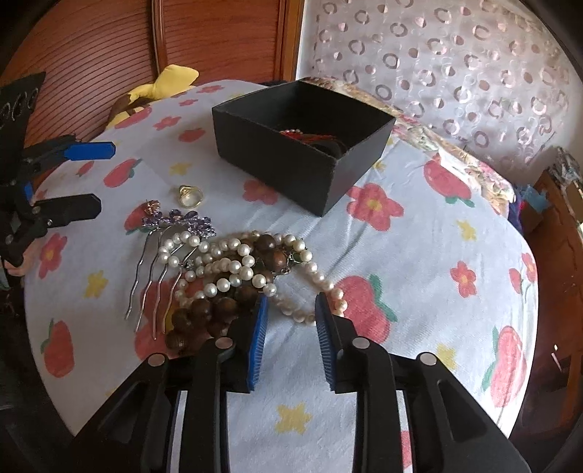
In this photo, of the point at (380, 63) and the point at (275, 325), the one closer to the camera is the point at (275, 325).
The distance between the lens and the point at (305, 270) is 5.6 in.
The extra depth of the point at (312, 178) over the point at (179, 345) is 1.8 in.
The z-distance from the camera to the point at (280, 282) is 5.6 in.
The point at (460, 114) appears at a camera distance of 45.8 in.
